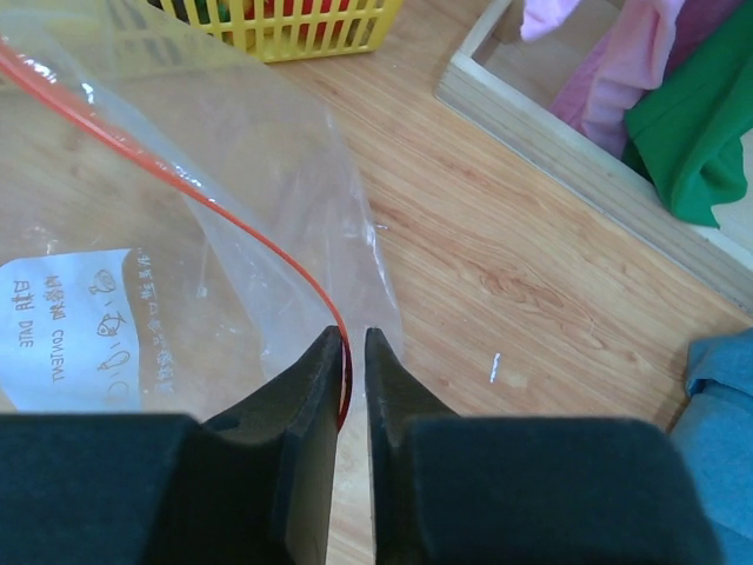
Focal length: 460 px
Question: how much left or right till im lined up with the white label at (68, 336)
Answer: left by 22.2 centimetres

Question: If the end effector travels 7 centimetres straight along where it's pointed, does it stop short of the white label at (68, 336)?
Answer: yes

